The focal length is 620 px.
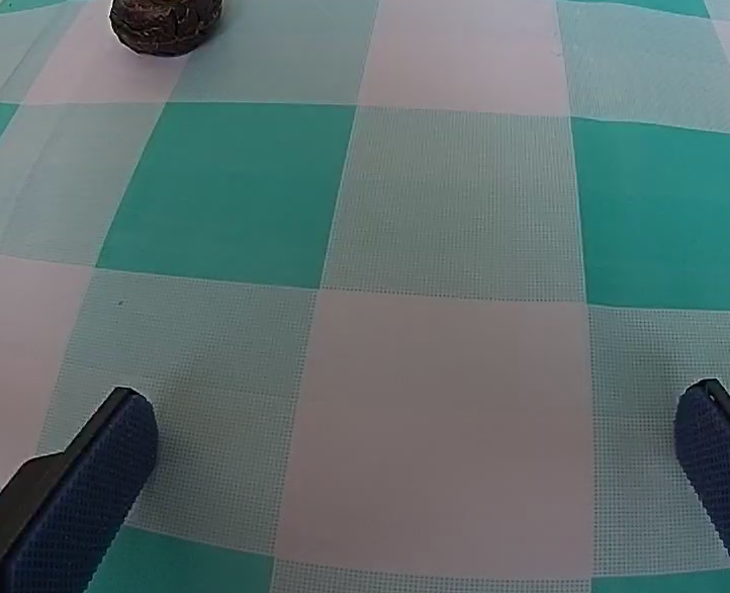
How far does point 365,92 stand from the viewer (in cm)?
16.4

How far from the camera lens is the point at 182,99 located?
17.0 cm

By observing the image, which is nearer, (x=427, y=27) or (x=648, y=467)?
(x=648, y=467)

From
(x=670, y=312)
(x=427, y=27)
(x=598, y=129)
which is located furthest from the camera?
(x=427, y=27)

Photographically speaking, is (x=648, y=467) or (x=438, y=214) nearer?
(x=648, y=467)

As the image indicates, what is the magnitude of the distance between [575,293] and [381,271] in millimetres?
42

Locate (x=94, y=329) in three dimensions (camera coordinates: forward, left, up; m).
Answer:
(0.135, 0.062, -0.009)

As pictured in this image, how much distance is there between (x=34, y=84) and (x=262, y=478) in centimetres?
15.3

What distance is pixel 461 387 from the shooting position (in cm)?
12.1

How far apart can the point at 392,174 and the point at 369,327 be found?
41mm

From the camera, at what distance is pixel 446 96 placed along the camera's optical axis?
0.528 feet

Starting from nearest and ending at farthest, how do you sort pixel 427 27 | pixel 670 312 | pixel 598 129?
pixel 670 312 → pixel 598 129 → pixel 427 27

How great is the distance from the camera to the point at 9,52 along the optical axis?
0.194 meters

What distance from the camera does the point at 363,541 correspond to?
0.355 feet

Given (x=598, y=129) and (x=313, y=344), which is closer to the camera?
(x=313, y=344)

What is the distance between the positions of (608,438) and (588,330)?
0.024m

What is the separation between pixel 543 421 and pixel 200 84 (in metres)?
0.132

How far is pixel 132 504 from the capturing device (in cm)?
11.5

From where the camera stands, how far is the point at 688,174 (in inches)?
5.59

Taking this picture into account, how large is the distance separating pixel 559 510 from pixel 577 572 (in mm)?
12

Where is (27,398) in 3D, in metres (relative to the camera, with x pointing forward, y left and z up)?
(0.127, 0.077, -0.025)

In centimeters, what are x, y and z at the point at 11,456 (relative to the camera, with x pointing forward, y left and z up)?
(12.0, 7.9, -3.8)

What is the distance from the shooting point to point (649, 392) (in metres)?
0.116
